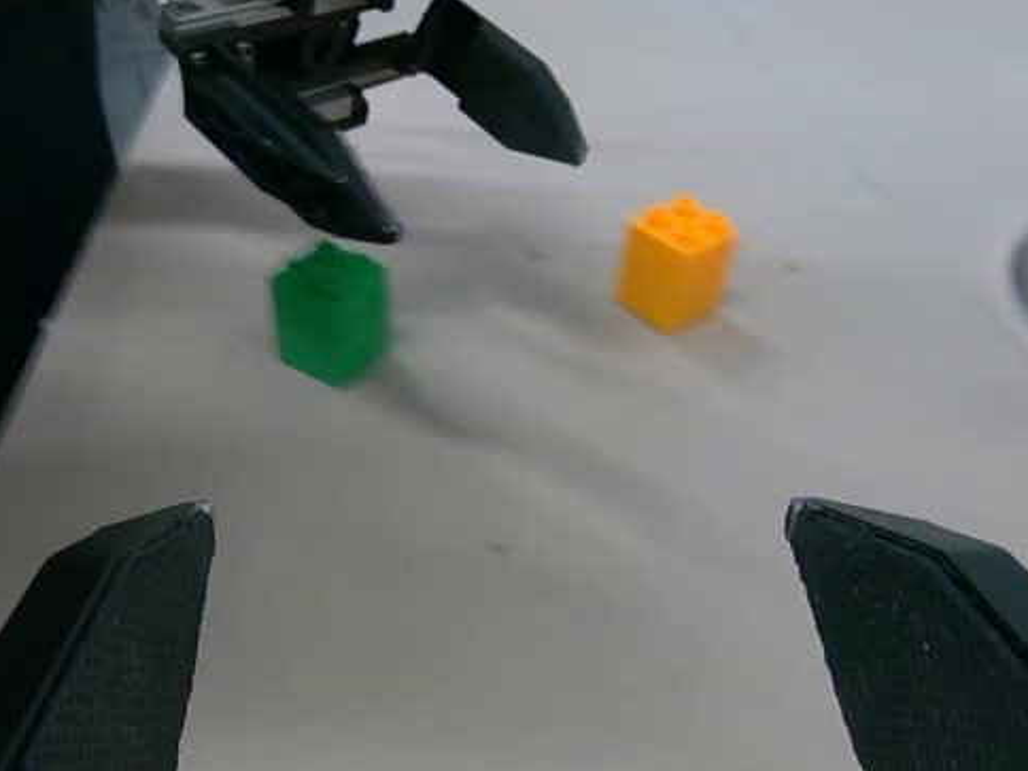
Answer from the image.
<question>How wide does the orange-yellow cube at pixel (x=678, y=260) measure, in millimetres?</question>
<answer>41 mm</answer>
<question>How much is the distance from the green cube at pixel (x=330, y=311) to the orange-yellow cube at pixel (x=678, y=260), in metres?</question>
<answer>0.130 m</answer>
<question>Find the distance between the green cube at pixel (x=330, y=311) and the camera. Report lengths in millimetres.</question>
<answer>275 mm</answer>
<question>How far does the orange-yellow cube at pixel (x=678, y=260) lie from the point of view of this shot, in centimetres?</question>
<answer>30.6 cm</answer>
